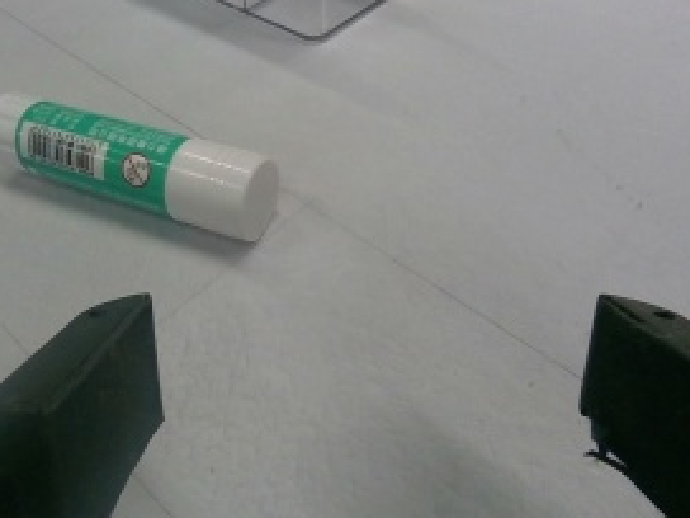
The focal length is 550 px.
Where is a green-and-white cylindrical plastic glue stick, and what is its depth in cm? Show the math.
Location: (204, 184)
Edges: (120, 198), (139, 124)
Span in pixels = √((139 - 120)² + (198 - 124)²) = 76 px
Real span ≈ 2.3 cm
Depth = focal length · real span / span in pixels = 550 · 2.3 / 76 = 16.6 cm
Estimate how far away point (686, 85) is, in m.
0.217
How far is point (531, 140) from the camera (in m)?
0.199
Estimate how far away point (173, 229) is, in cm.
17.8
